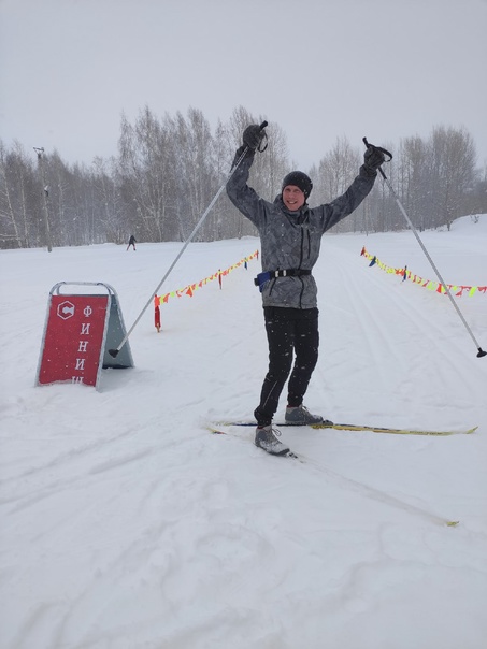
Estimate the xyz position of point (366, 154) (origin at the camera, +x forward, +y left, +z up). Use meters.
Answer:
(3.05, -0.99, 1.38)

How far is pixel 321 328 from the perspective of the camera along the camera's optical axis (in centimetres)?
653

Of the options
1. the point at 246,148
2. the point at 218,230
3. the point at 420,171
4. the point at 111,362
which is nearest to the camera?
the point at 246,148

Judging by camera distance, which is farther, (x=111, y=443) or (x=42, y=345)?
(x=42, y=345)

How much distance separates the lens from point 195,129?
124 feet

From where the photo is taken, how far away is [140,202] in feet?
123

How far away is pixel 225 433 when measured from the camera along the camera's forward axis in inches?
121

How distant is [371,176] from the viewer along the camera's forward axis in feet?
9.77

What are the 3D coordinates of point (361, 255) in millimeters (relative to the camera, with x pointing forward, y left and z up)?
(22906, -7186, 4214)

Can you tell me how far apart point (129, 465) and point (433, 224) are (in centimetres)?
5770

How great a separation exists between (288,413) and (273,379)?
59 centimetres

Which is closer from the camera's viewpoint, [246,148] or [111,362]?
[246,148]

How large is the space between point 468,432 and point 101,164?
173 ft

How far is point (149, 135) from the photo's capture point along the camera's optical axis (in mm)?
35844

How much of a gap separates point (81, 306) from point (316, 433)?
2.76 meters

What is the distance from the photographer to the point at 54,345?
3.95 metres

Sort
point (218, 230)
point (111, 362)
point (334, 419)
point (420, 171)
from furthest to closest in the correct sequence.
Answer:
point (420, 171), point (218, 230), point (111, 362), point (334, 419)

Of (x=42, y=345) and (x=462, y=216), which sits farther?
(x=462, y=216)

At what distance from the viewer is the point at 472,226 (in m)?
40.7

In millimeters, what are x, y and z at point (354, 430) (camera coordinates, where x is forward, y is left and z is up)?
(3166, -930, -889)

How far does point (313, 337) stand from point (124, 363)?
2505 millimetres

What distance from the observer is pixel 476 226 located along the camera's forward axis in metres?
39.8

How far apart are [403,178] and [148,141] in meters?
35.1
